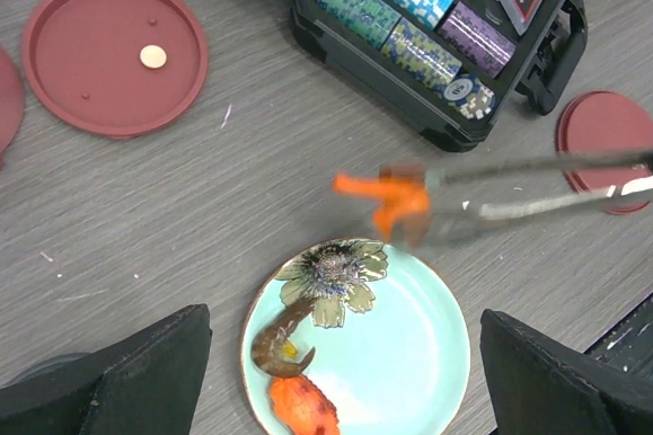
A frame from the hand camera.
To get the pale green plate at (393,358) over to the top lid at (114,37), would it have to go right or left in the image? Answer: Left.
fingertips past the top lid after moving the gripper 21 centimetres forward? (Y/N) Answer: N.
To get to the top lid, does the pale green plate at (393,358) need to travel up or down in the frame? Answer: Up.
